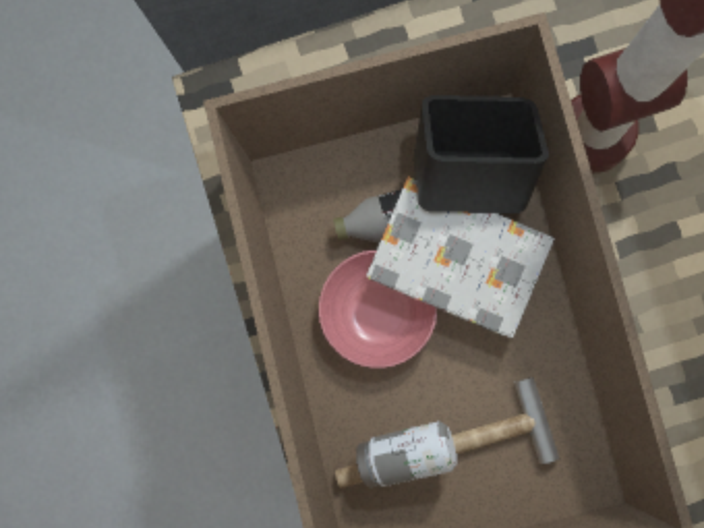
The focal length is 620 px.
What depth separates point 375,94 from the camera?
0.799 meters

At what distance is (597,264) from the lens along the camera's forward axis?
69.4cm

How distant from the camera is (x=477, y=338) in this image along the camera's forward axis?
825mm

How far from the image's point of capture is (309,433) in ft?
2.520

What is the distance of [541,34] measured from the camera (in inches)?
28.54

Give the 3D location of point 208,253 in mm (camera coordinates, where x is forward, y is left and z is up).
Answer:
(1830, 409, 19)

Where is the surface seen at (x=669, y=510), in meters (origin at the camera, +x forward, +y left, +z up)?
(0.626, -0.346, -0.267)

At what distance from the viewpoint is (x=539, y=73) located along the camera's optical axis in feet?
2.486

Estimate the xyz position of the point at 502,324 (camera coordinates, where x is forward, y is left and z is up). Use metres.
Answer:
(0.765, -0.191, -0.078)

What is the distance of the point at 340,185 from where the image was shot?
885 millimetres

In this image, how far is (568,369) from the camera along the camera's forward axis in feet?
2.646

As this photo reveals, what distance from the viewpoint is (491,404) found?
0.806 m
